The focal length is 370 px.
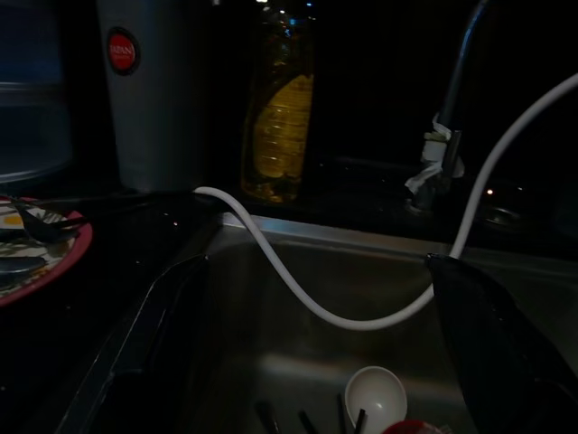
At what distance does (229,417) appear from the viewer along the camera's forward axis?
1.412 feet

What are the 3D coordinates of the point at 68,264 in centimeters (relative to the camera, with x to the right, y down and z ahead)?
(-15.4, 3.9, 25.3)

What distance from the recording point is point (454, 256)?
0.438m

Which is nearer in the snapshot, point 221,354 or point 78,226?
point 78,226

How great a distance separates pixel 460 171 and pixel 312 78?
21.1cm

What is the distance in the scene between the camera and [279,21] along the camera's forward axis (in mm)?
433

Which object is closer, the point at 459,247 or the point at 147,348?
the point at 147,348

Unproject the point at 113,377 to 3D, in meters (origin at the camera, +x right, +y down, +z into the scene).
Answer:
(-0.030, 0.029, 0.062)

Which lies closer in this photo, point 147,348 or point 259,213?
point 147,348

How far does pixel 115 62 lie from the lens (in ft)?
1.341

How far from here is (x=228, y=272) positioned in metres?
0.426

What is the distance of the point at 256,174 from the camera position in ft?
1.660

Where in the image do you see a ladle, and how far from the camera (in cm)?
(376,396), 45.1 cm

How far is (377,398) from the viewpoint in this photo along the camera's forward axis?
0.450 metres

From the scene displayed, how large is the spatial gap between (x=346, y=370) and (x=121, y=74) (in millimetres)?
462

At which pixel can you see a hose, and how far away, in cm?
[298, 288], 43.1 cm

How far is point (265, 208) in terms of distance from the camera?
0.481 m

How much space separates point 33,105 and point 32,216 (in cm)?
18.1

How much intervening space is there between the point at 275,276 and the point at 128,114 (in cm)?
25.7
